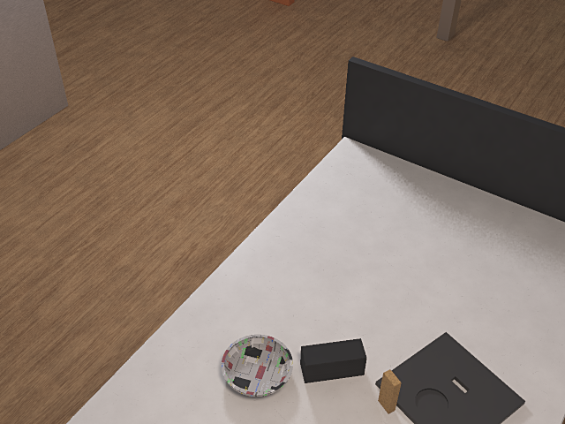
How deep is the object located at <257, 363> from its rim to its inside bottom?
0.8 inches

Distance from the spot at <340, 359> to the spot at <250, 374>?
6.0 inches

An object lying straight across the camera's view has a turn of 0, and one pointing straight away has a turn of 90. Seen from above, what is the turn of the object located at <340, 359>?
9 degrees

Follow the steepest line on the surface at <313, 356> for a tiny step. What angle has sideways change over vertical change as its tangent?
90 degrees

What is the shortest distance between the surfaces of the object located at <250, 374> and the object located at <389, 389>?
5.6 inches

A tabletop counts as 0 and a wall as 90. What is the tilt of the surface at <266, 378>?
0 degrees

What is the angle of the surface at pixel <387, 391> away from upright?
0 degrees

